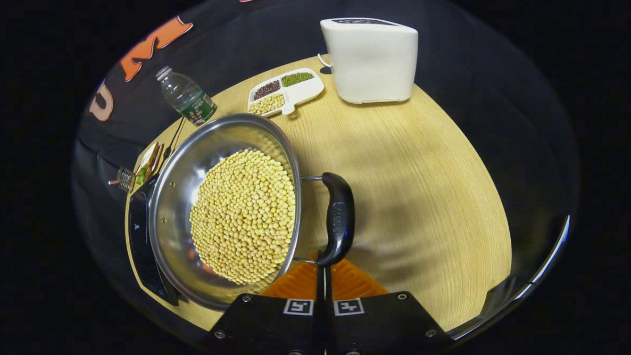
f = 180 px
Query: Judging from the image, how far is the surface at (381,170) from the surface at (237,256)?
Result: Looks like 200 millimetres.
Query: Tell me the distance between the camera and the surface at (388,149).
Result: The surface at (388,149) sits about 190 millimetres away.
Query: At what distance from the camera does the surface at (381,170) appear?
Result: I'd say 181 millimetres.
Query: Need depth of the surface at (366,153) from the camera.
Result: Roughly 195 millimetres from the viewpoint.
